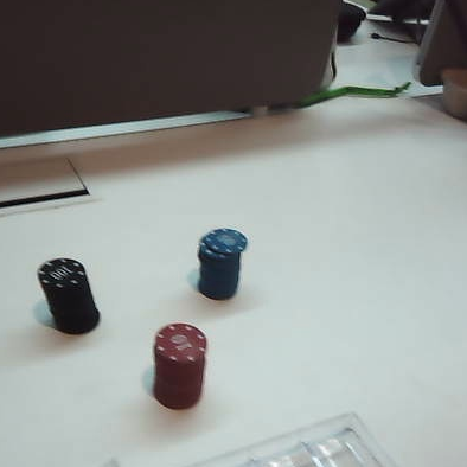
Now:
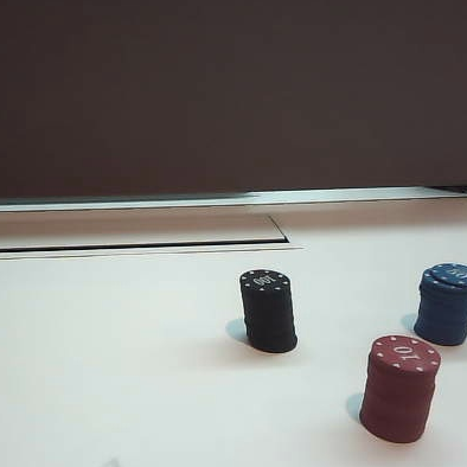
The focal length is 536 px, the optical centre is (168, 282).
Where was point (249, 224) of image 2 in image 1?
[49, 172]
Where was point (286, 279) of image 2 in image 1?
[81, 268]
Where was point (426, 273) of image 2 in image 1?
[202, 241]
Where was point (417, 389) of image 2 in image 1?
[191, 372]
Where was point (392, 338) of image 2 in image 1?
[171, 327]
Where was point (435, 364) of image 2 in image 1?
[202, 350]
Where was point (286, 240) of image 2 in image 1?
[86, 190]
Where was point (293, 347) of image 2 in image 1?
[96, 324]
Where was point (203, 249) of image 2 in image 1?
[3, 212]
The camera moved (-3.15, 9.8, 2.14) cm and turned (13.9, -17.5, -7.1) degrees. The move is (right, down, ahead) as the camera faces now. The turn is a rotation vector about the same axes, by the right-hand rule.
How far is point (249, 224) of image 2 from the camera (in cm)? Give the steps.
Match in image 1: (49, 172)
Lens distortion: small
With the camera's turn undone = (49, 172) rotated by (-13.9, 17.5, 7.1) degrees = (222, 302)
Shift in y = 302 - 224 = 78 px
Pixels from centre = 302 - 282 = 20 px
Depth = (focal length · move down - pixels from centre · move ahead) / shift = (536 · 9.8 - 20 · 2.14) / 78 = (5252.8 - 42.8) / 78 = 5210 / 78 = 66.8 cm
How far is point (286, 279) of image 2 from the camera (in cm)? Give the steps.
Match in image 1: (81, 268)
Lens distortion: small
With the camera's turn undone = (81, 268) rotated by (-13.9, 17.5, 7.1) degrees = (240, 400)
Shift in y = 400 - 279 = 121 px
Pixels from centre = 400 - 282 = 118 px
Depth = (focal length · move down - pixels from centre · move ahead) / shift = (536 · 9.8 - 118 · 2.14) / 121 = (5252.8 - 252.52) / 121 = 5000.28 / 121 = 41.3 cm
